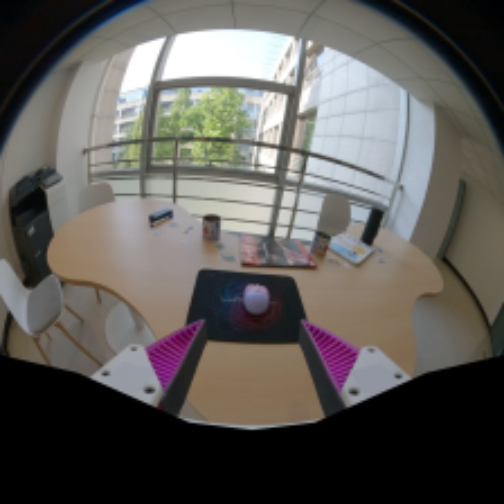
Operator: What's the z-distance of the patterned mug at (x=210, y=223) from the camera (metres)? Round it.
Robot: 0.71
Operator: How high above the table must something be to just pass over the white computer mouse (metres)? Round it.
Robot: 0.05
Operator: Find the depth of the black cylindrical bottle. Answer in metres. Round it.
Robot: 0.89
